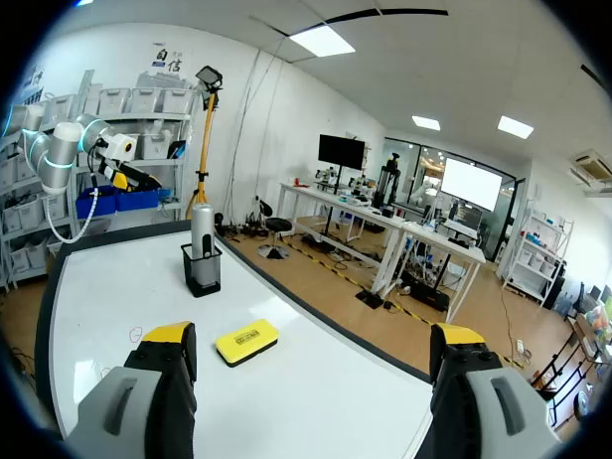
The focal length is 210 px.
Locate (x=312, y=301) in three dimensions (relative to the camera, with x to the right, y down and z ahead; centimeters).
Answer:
(5.2, 61.2, 170.9)

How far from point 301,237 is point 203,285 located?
2.634m

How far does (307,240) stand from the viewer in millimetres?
2950

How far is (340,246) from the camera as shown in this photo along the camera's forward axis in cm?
246.6

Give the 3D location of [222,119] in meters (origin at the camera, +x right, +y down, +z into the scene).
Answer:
(-1.068, -1.391, 2.241)

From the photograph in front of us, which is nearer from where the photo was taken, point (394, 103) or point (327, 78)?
point (327, 78)

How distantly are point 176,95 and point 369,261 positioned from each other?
8.510ft

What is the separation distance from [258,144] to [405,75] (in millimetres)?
2374

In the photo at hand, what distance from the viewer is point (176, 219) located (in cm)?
202.0

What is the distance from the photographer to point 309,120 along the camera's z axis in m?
3.303

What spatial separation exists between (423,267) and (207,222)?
2682 mm

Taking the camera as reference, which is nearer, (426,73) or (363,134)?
(426,73)

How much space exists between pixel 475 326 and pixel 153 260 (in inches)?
103.17

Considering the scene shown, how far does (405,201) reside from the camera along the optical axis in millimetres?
5433

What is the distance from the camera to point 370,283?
6.972 feet

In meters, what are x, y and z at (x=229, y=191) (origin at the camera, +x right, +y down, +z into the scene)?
(-1.036, -0.524, 2.697)

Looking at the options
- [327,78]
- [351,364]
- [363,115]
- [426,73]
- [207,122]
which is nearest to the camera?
[351,364]

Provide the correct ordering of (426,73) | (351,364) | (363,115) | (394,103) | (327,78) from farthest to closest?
(363,115), (394,103), (327,78), (426,73), (351,364)

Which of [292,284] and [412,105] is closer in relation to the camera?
[292,284]

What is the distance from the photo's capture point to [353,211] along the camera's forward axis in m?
1.917

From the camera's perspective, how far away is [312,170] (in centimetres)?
377.2

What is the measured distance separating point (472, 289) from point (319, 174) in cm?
294.1

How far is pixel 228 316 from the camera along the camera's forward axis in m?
0.375
